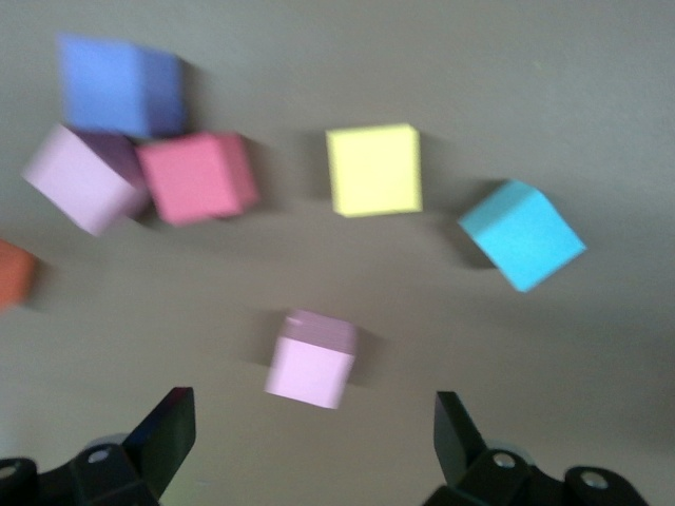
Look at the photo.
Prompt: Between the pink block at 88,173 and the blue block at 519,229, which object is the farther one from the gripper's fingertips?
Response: the pink block

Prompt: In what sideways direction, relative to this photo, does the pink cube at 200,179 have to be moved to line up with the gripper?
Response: right

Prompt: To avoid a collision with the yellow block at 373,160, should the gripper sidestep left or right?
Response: left

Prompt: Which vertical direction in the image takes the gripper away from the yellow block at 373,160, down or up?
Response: down

